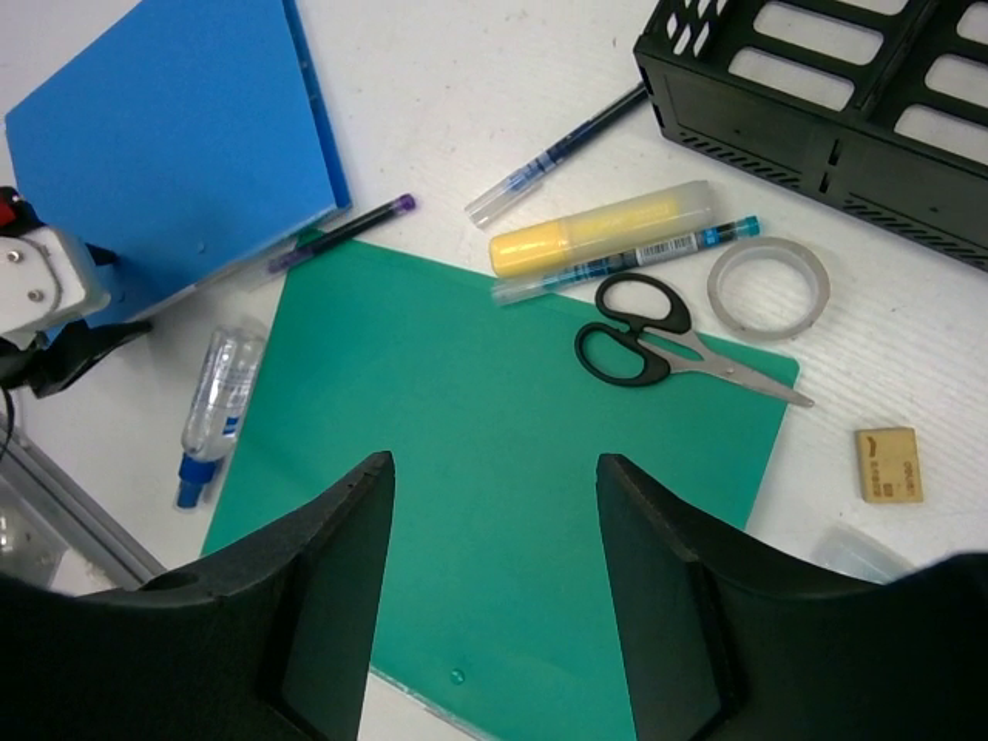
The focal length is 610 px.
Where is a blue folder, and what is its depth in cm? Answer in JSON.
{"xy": [176, 147], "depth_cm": 43.6}
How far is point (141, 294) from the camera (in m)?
0.438
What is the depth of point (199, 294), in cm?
43.4
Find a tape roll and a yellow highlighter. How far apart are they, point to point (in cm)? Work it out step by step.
Tape roll: at (763, 247), depth ≈ 27.7 cm
Yellow highlighter: at (544, 247), depth ≈ 32.0 cm
Offset across the image ≈ 9.8 cm
Depth offset = 32.0 - 27.7 = 4.3 cm
Total distance = √(offset across the image² + depth offset²) = √(9.8² + 4.3²) = 10.7 cm
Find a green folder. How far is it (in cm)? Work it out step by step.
Location: (395, 355)
Edge pixels: (380, 672), (567, 300)
Apparent size = √((567 - 380)² + (672 - 300)²) = 416 px
Actual size ≈ 24.3 cm
Distance = focal length × actual size / apparent size = 610 × 24.3 / 416 = 35.6 cm
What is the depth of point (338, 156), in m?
0.390
